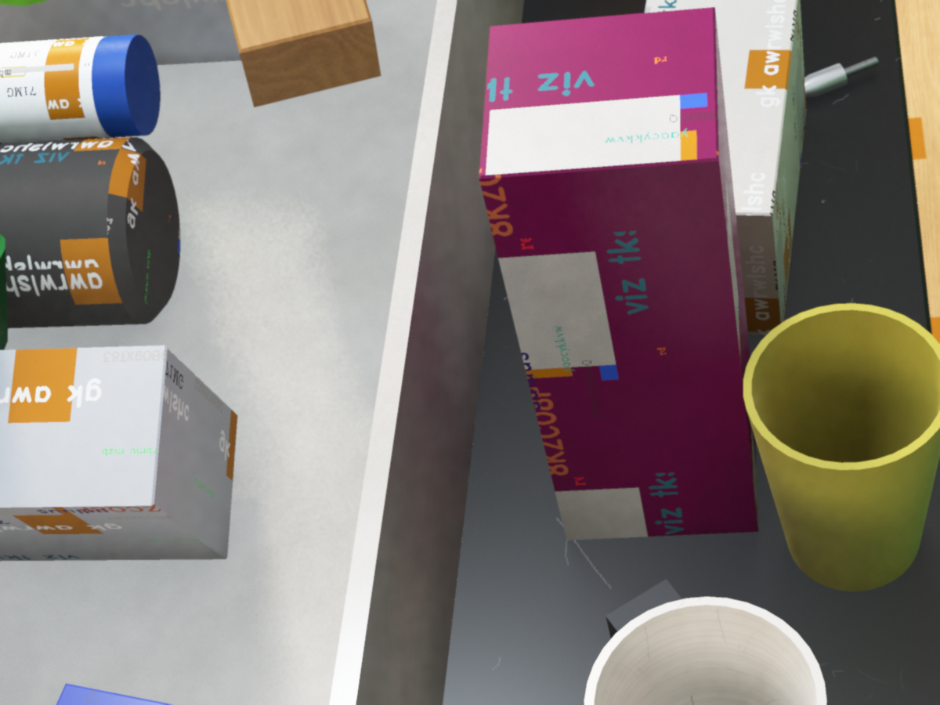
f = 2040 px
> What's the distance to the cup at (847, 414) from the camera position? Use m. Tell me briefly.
The depth at the cup at (847, 414) is 0.780 metres.
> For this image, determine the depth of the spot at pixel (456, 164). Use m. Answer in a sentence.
The spot at pixel (456, 164) lies at roughly 0.836 metres from the camera.
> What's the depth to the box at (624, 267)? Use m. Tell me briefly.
The box at (624, 267) is at a depth of 0.681 metres.
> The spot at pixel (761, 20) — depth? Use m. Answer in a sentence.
The spot at pixel (761, 20) lies at roughly 0.868 metres from the camera.
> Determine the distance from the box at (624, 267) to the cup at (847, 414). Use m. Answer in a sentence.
The real-world distance between the box at (624, 267) and the cup at (847, 414) is approximately 0.146 metres.
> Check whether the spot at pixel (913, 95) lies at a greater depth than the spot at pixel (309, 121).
yes
